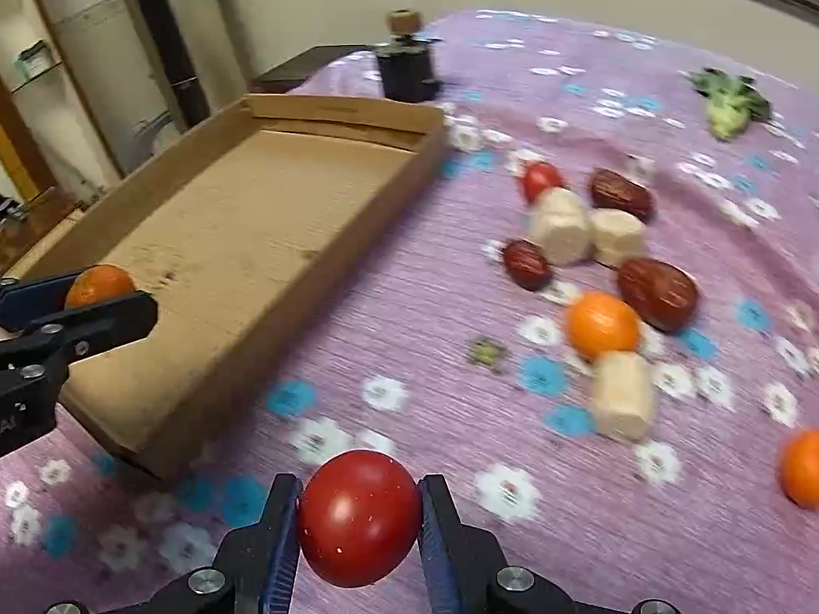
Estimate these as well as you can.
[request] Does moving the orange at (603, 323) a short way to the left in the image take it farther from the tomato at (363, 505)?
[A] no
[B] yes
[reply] [A]
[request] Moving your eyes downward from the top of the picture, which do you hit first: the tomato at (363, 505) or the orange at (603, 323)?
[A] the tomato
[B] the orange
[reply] [B]
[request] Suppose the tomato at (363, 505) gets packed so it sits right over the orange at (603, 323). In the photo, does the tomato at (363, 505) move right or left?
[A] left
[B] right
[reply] [B]
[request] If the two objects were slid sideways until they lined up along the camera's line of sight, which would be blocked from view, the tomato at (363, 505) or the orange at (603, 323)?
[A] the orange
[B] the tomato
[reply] [A]
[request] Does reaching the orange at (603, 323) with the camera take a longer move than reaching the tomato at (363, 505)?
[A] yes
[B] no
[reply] [A]
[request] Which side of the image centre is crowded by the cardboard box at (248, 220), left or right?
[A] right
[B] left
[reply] [B]
